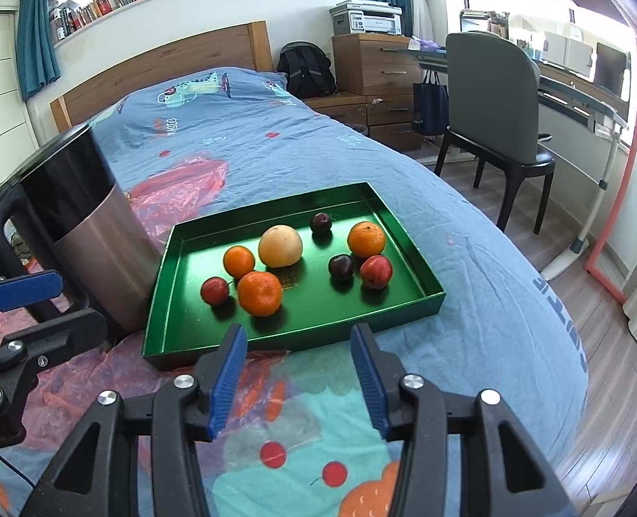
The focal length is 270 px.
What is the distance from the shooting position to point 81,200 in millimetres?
171

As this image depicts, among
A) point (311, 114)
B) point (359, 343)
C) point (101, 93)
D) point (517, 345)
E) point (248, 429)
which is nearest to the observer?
point (359, 343)

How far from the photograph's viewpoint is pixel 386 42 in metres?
1.230

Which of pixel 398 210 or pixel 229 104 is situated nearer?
pixel 398 210

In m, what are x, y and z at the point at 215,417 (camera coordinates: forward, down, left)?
(0.068, 0.049, 0.030)

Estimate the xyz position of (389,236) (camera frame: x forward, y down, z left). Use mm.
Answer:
(339, -28, -92)

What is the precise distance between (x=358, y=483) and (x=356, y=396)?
77 mm

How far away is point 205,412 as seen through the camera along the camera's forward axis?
6.7 cm

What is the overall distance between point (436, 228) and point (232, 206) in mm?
312

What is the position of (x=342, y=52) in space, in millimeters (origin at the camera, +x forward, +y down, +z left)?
(1414, -1371, -188)

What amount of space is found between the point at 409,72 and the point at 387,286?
1766mm

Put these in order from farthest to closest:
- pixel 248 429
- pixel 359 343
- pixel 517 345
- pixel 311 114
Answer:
1. pixel 311 114
2. pixel 517 345
3. pixel 248 429
4. pixel 359 343

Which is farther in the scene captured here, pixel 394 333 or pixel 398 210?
pixel 398 210

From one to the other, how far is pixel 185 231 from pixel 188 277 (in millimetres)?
87

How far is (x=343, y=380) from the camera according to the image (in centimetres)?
21.6

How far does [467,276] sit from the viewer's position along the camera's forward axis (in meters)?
0.270

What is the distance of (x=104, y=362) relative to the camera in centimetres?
21.7

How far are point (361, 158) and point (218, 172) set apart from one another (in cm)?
30.2

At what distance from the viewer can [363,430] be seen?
183 millimetres

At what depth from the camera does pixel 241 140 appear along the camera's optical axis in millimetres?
704

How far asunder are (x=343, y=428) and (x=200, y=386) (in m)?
0.158

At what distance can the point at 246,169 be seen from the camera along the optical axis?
1.757 ft

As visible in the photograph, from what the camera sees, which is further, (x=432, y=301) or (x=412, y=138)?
(x=412, y=138)
